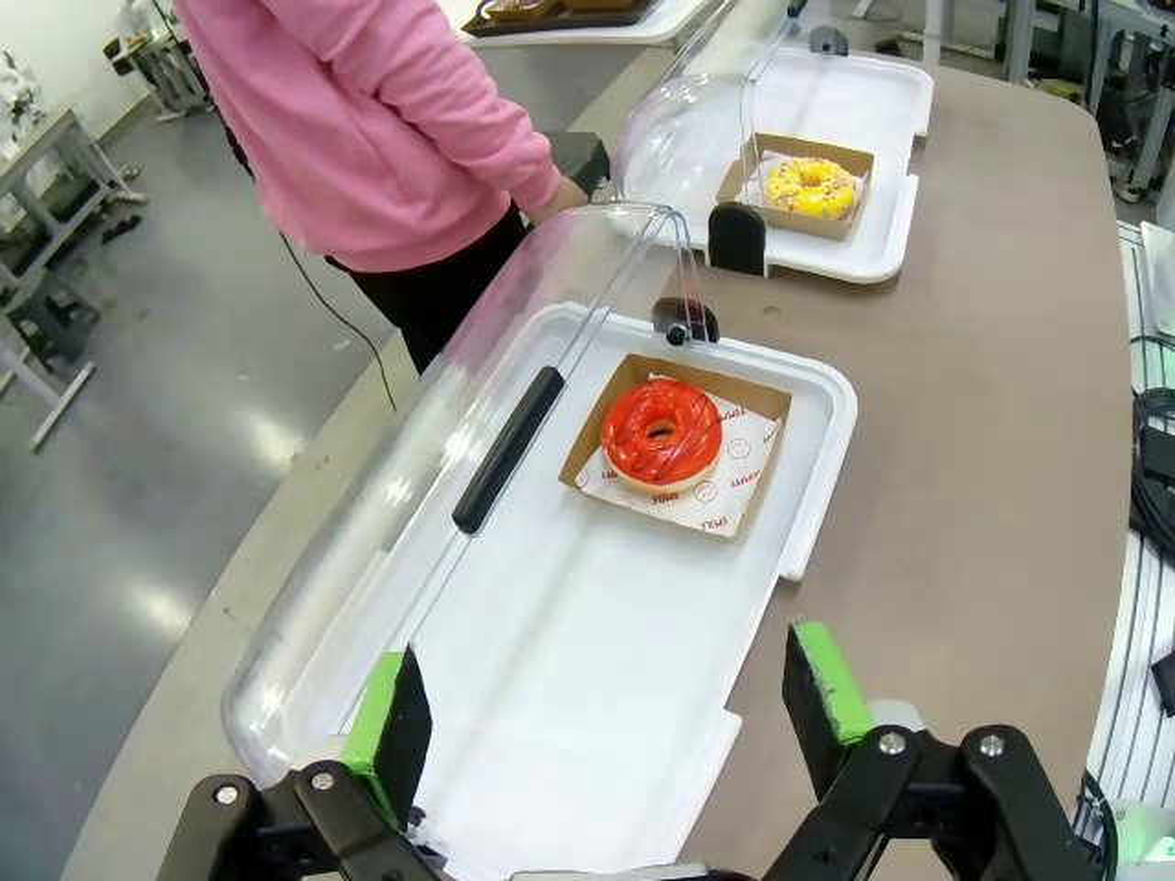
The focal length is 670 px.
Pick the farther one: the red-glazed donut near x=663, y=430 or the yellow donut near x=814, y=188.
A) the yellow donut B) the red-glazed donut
A)
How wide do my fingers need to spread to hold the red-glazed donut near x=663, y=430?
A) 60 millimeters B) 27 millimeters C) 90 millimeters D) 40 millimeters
C)
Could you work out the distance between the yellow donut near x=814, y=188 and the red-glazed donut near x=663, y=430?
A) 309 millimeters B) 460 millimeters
A)
